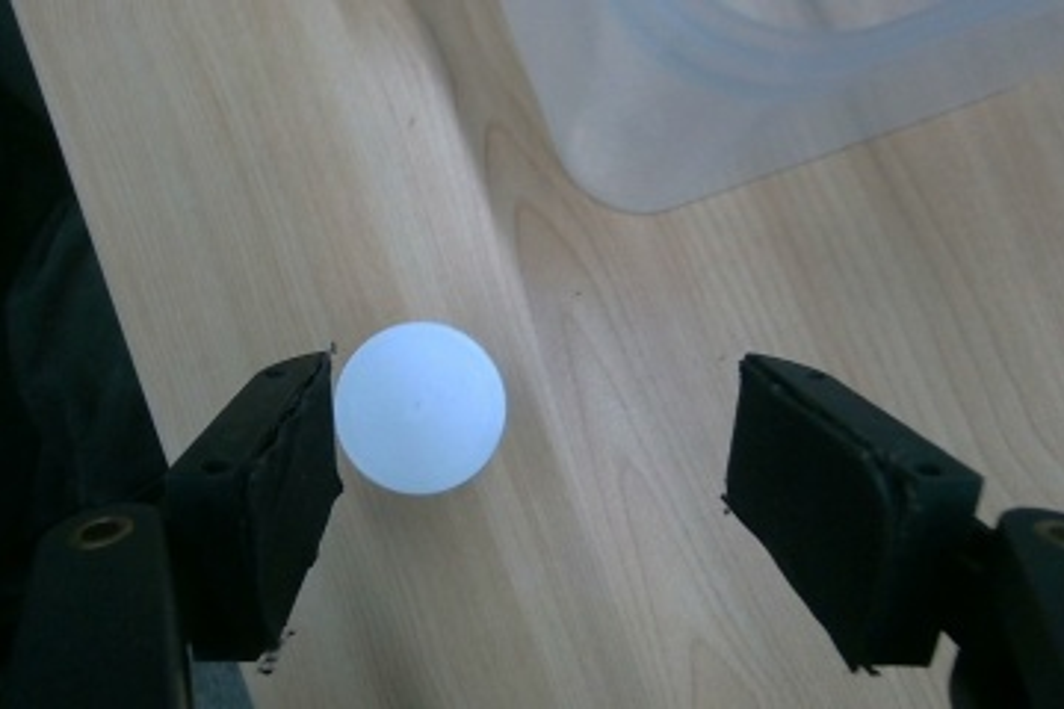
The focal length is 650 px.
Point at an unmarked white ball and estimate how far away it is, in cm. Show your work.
Position in the image: (421, 391)
Edges: (419, 323), (419, 494)
Size in the image = 494 - 323 = 171 px
True size: about 3.9 cm
Depth = focal length * true size / size in the image = 650 * 3.9 / 171 = 14.8 cm
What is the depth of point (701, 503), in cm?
20.1
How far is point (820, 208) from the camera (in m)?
0.210
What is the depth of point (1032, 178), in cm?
21.2
